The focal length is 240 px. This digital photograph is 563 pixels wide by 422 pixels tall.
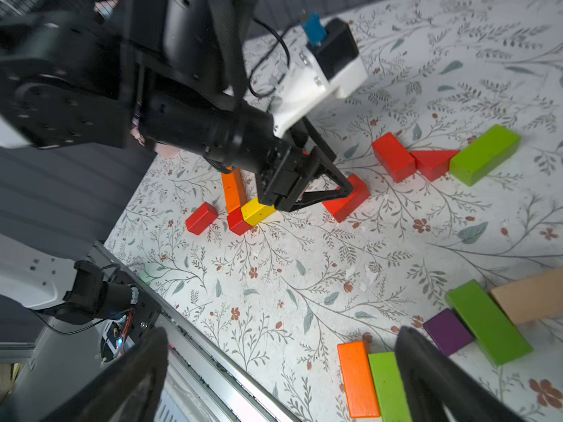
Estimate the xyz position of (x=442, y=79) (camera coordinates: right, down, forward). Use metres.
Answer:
(0.248, -0.189, 0.355)

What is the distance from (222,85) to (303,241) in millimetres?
239

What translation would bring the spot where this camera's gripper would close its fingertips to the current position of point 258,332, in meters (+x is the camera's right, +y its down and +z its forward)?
(-0.036, 0.114, 0.247)

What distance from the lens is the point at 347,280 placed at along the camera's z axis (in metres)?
0.310

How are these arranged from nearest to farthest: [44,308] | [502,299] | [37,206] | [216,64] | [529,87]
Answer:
[216,64] → [502,299] → [529,87] → [44,308] → [37,206]

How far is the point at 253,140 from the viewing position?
221mm

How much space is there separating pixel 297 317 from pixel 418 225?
0.633ft

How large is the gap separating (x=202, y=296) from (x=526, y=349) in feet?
1.346

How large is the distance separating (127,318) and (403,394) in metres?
0.485

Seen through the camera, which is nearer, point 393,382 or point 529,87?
point 393,382

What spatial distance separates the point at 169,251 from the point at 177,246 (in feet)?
0.067

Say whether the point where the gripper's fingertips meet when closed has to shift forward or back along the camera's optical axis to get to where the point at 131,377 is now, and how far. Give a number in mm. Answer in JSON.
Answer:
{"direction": "back", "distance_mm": 28}

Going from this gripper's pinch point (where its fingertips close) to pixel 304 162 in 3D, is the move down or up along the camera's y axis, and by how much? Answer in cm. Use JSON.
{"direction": "up", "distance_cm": 9.5}

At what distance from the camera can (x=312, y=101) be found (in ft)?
0.721

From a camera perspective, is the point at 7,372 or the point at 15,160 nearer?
the point at 15,160

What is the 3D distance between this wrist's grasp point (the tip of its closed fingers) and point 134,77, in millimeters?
183

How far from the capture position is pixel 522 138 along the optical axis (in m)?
0.273

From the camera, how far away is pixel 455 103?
331 mm

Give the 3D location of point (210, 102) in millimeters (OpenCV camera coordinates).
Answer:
(-60, -85, 199)

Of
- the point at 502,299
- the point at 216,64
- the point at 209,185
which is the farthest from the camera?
the point at 209,185

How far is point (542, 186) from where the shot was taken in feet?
0.812

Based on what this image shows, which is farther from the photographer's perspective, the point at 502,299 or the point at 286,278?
the point at 286,278

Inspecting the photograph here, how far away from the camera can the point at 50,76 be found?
0.479 feet

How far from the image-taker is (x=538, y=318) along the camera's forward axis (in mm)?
196

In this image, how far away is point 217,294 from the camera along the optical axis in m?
0.406

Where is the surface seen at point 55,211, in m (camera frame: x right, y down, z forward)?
(-0.589, 0.002, 0.628)

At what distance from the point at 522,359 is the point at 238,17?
0.350 metres
